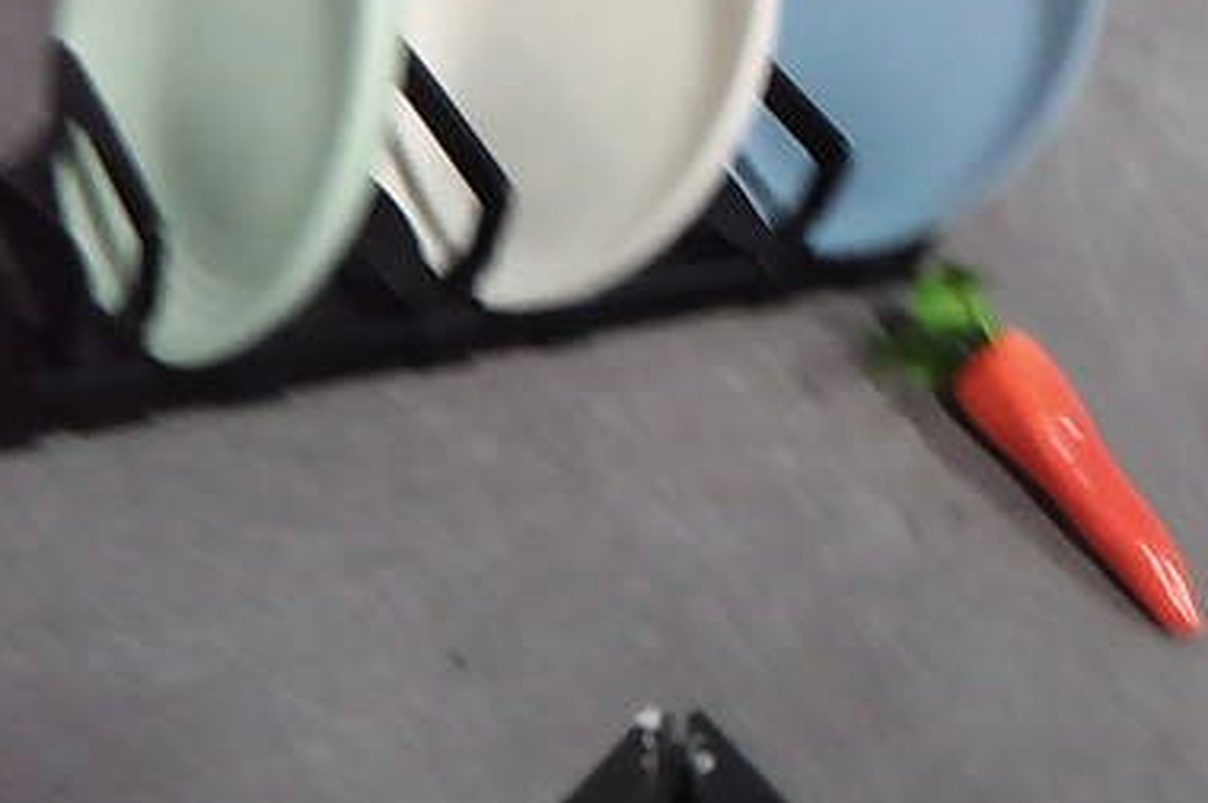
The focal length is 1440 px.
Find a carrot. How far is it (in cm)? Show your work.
Pixel: (1008, 387)
Edge pixels: (915, 305), (1187, 564)
Size in the image = sqrt((1187 - 915)^2 + (564 - 305)^2) = 376 px
True size: about 14.9 cm
Depth = focal length * true size / size in the image = 1440 * 14.9 / 376 = 57.1 cm
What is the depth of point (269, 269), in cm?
44.4
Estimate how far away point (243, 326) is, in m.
0.439
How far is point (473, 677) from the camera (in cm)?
44.7
